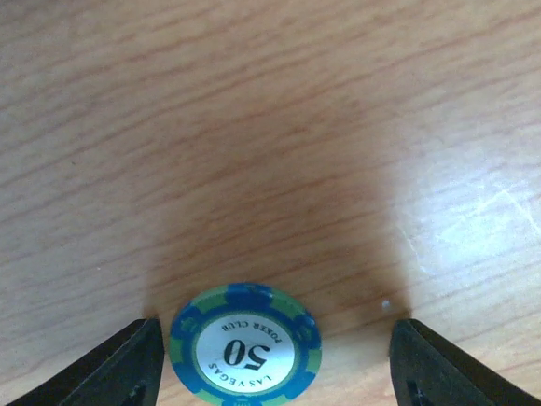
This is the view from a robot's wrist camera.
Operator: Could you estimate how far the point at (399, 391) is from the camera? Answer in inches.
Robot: The range from the camera to the point at (399, 391) is 3.4 inches.
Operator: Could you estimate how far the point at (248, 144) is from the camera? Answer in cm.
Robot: Measured from the camera, the point at (248, 144) is 7.9 centimeters away.
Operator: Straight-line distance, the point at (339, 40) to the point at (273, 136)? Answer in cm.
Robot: Taking depth into account, the point at (339, 40) and the point at (273, 136) are 2.3 centimeters apart.
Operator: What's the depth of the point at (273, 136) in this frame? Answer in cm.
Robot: Looking through the camera, the point at (273, 136) is about 7.9 centimeters away.
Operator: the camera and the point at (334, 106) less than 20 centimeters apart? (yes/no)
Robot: yes
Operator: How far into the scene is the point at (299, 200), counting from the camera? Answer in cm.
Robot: In camera coordinates, the point at (299, 200) has a depth of 8.3 centimeters.
